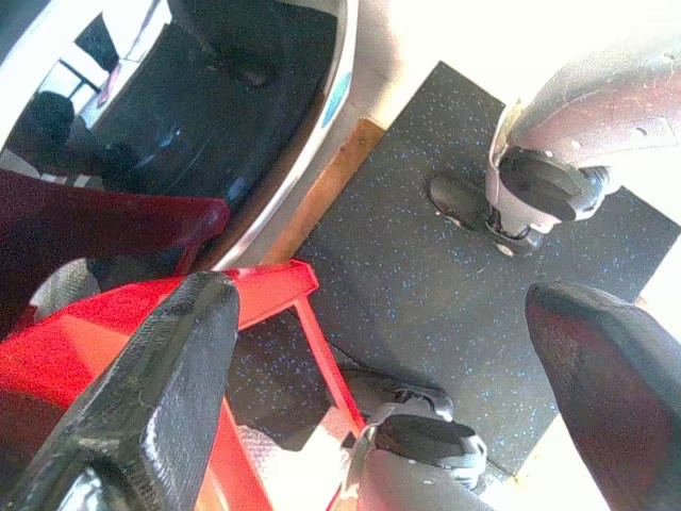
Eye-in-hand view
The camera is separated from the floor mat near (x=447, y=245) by 0.680 metres.
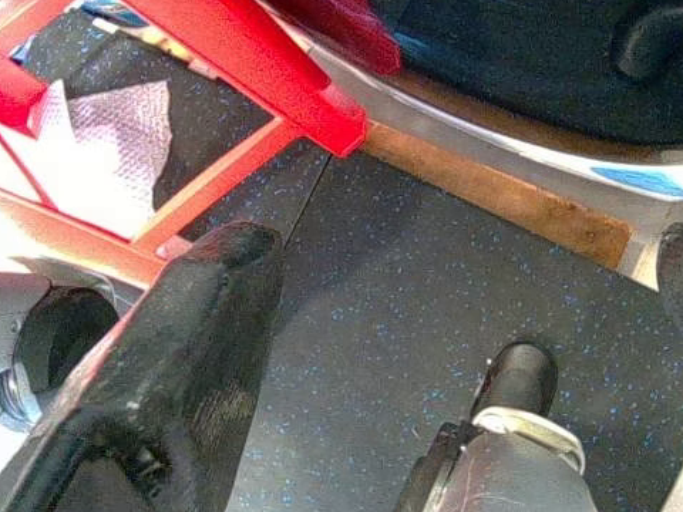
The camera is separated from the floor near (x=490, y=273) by 0.616 metres.
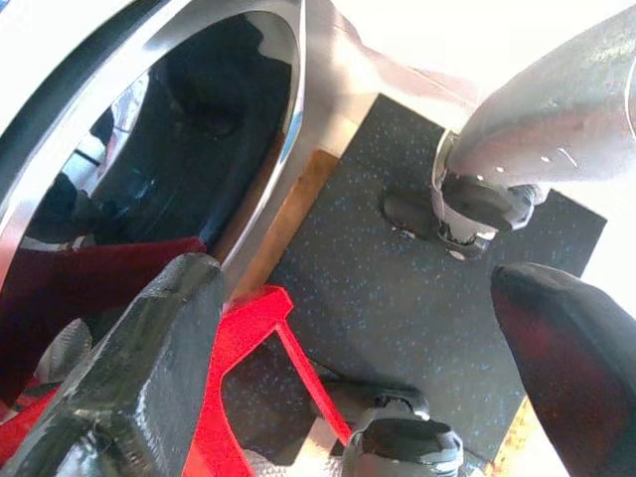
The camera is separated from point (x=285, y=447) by 0.660 metres.
